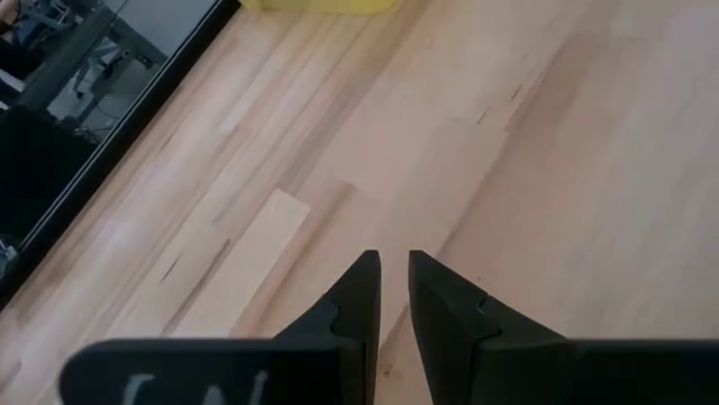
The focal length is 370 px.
Depth of the point at <21, 287> from the viewer? Give it in cm. Number only.
Answer:
38.5
Depth of the point at <393, 383> from the viewer? Give it in cm. Number only.
Answer:
17.2
Depth of the point at <83, 64> from the viewer? Give it in cm. Number only.
Answer:
232.2
Depth of the point at <237, 249> from the viewer? Give it in cm. Number only.
Answer:
26.0
Depth of the point at <603, 63> from the viewer? Give it in cm. Number only.
Answer:
19.3
Depth of the point at <495, 191> from the viewer? Give it in cm. Number only.
Answer:
19.0
